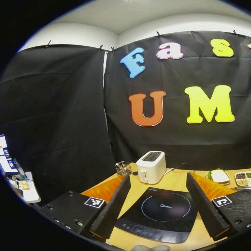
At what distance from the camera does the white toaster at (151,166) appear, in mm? Looks like 512 millimeters.
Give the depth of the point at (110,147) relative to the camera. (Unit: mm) 1043 millimeters from the camera.
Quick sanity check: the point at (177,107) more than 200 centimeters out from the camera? nope
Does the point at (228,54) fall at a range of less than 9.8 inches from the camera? nope
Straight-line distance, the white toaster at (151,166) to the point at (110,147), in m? Approximately 0.593 meters.
